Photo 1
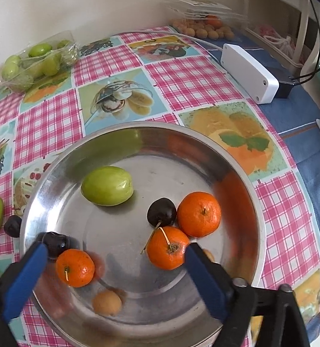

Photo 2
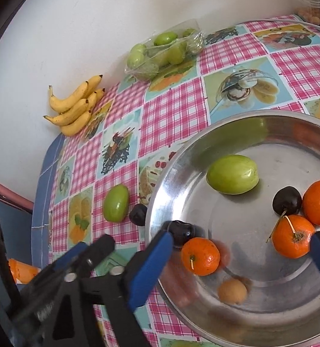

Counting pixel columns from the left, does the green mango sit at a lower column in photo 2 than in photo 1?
no
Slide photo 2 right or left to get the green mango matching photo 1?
left
